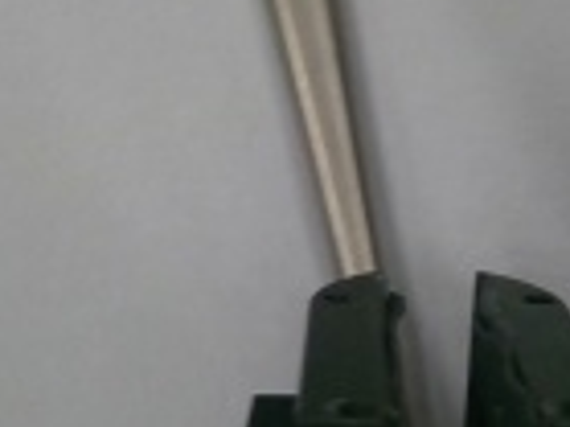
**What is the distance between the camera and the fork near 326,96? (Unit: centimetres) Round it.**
13 cm

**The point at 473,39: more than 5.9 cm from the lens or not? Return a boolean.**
True

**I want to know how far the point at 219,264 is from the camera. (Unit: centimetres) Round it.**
13 cm

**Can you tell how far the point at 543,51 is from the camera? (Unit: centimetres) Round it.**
12 cm

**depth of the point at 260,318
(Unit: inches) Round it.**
5 in

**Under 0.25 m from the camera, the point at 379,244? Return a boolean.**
True

